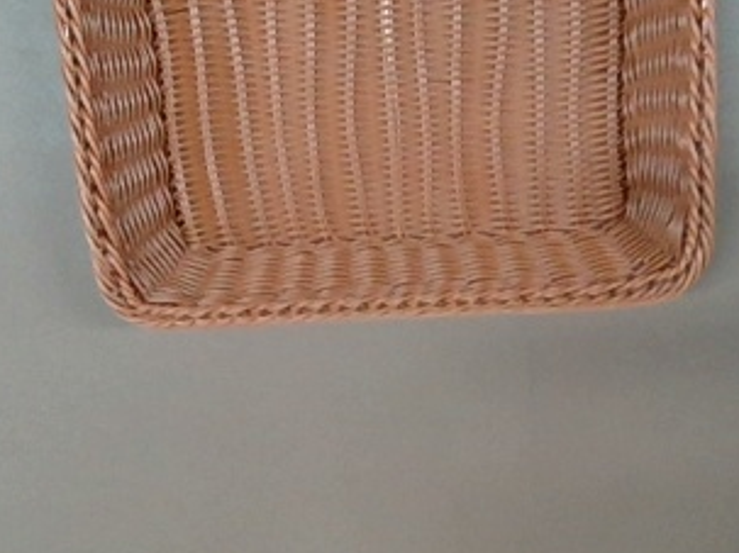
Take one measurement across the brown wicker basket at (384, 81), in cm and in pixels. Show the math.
Real size ~ 34.3 cm
Opposite edges: (68, 100), (713, 63)
Size in the image = sqrt((713 - 68)**2 + (100 - 63)**2) = 646 px
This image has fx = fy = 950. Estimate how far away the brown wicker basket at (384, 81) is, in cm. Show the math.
Depth = focal length * real size / size in the image = 950 * 34.3 / 646 = 50.4 cm
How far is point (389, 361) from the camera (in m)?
0.603
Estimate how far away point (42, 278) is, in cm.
59.3
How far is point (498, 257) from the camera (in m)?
0.561
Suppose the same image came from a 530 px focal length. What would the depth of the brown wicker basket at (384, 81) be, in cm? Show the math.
Depth = focal length * real size / size in the image = 530 * 34.3 / 646 = 28.1 cm
